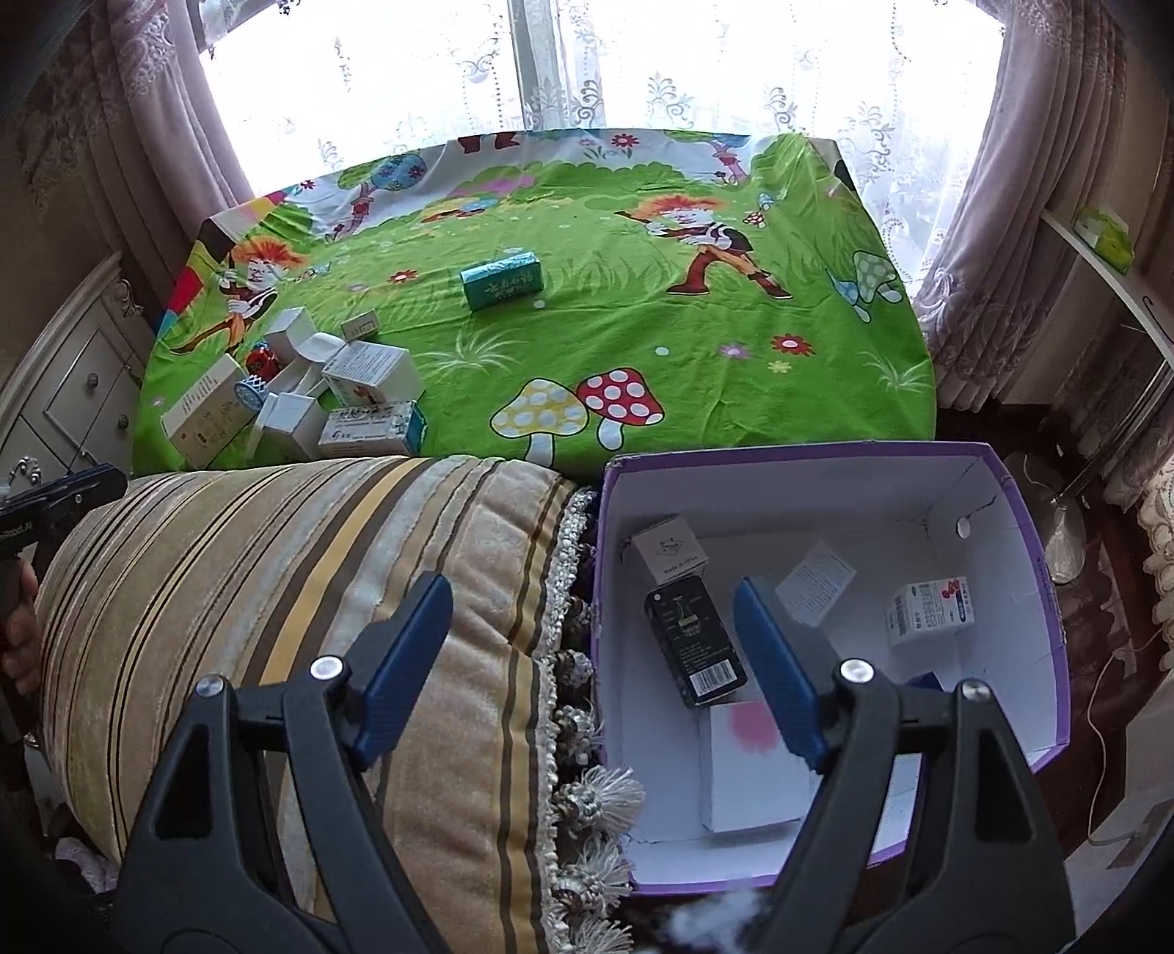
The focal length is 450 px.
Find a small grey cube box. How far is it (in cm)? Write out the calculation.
Location: (670, 547)
Opposite edges: (638, 568), (697, 540)
Span in pixels = √((697 − 638)² + (568 − 540)²) = 65 px
Physical span ≈ 4.5 cm
Depth = focal length × physical span ÷ span in pixels = 450 × 4.5 ÷ 65 = 31.2 cm
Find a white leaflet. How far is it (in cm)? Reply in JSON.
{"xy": [817, 584], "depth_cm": 28.3}
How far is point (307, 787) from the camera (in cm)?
4.1
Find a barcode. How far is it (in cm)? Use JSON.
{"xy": [713, 678], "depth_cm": 25.5}
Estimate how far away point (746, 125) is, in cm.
60.6
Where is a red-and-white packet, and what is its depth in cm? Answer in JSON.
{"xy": [930, 610], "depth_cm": 25.3}
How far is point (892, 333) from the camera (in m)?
0.320
